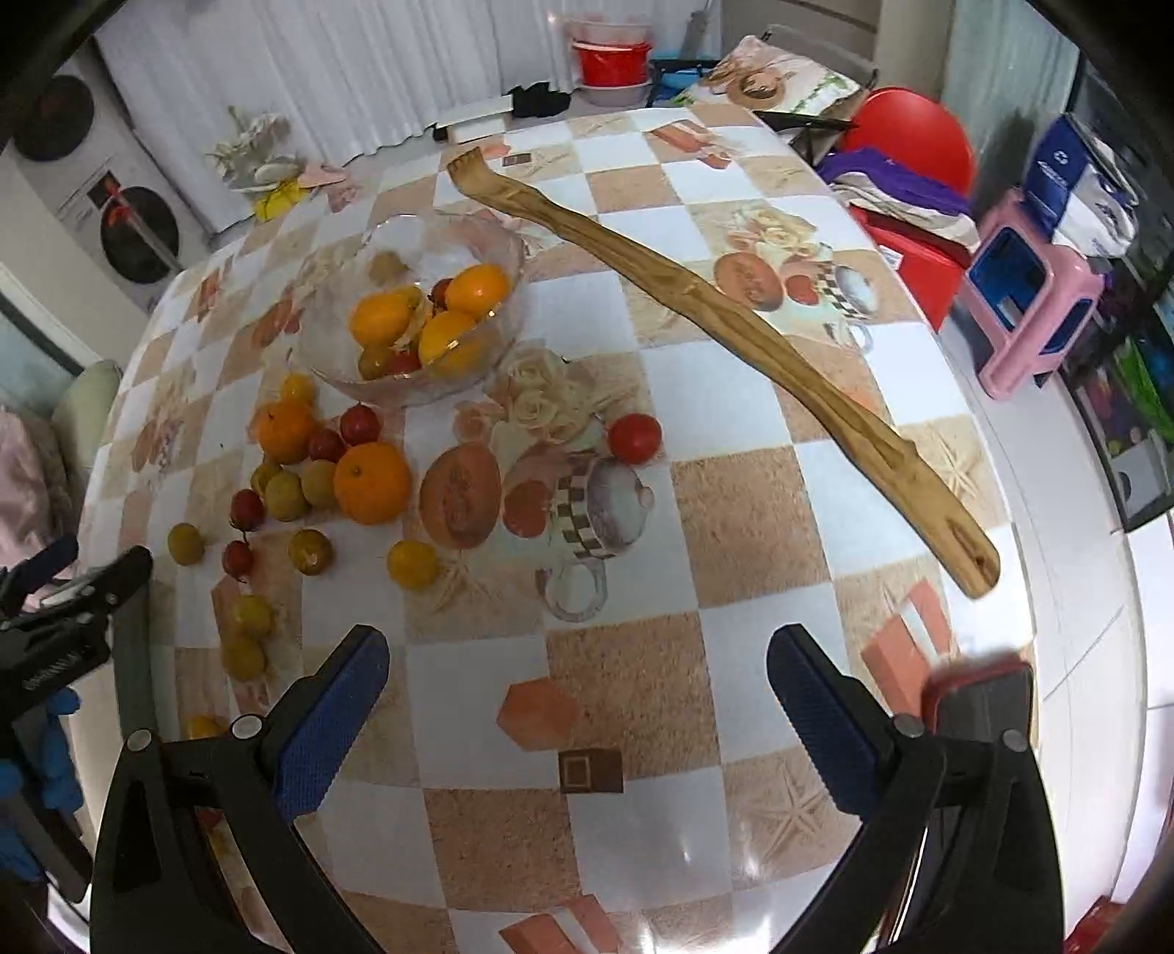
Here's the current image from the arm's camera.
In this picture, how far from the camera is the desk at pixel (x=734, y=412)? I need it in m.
0.203 m

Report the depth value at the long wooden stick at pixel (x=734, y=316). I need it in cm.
21.1 cm

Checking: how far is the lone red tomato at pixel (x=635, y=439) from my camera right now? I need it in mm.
188 mm

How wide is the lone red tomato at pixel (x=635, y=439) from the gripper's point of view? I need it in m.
0.024 m

